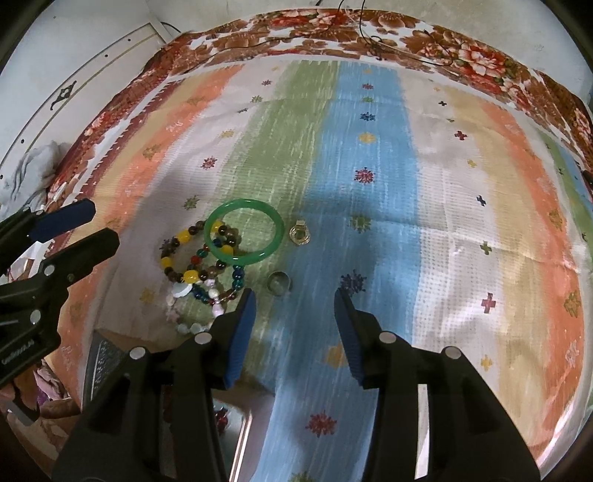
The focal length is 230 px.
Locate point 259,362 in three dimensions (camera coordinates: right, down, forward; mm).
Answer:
(-30, 100, 165)

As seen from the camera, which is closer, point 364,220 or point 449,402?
point 449,402

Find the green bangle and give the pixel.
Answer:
(245, 231)

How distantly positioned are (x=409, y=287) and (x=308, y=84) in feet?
1.210

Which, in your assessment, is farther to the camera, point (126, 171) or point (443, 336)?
point (126, 171)

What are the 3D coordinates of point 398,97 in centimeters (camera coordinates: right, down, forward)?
(17.3, -24.3, 30.3)

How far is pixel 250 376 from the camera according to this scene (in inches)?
6.34

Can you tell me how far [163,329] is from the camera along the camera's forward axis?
0.597ft

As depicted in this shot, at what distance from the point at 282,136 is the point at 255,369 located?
0.873 ft

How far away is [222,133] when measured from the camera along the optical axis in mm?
296

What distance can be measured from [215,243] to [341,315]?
0.495ft

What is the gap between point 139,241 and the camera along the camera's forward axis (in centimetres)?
22.7

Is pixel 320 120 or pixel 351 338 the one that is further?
pixel 320 120

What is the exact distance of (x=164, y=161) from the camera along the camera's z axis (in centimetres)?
28.7

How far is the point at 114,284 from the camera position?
0.203m

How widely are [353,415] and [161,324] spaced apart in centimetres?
19.0

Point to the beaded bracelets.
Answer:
(185, 259)

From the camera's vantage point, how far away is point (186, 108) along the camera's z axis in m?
0.358

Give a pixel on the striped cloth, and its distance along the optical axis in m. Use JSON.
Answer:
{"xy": [371, 178], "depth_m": 0.228}

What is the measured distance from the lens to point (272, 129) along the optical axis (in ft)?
0.934
